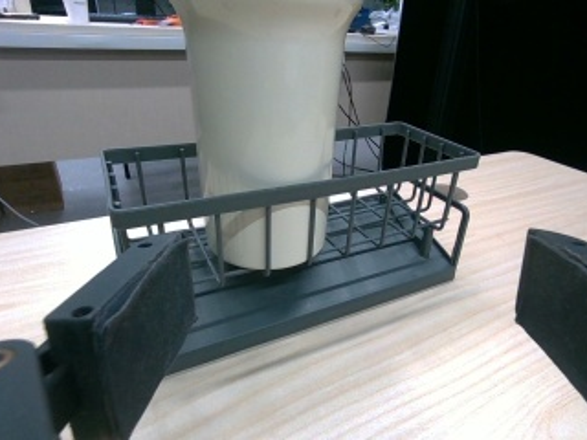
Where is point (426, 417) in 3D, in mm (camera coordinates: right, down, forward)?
(70, 104, 204)

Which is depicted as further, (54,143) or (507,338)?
(54,143)

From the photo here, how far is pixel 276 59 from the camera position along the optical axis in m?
0.180

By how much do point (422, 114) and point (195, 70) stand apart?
152.0 cm

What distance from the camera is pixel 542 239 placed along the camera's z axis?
87 mm

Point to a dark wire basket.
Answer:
[303,187]

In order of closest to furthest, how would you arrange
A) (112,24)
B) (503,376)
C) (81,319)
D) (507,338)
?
1. (81,319)
2. (503,376)
3. (507,338)
4. (112,24)

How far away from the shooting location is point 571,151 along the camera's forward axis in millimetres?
1123

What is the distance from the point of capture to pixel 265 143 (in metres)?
0.200

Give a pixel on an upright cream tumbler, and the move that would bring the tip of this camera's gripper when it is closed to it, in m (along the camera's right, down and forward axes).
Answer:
[266,110], offset (-0.031, -0.060, 0.079)

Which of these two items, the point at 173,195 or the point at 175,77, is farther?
the point at 173,195

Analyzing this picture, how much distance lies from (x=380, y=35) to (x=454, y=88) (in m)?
0.411

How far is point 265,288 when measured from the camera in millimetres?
265

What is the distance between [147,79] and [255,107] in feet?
4.424

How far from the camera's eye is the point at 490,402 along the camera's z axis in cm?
21.1

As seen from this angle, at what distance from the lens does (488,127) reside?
54.98 inches

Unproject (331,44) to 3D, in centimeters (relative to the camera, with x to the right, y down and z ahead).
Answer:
(1.8, -8.3, 18.8)

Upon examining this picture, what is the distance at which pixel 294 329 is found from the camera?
0.257 metres

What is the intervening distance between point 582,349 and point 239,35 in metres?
0.166
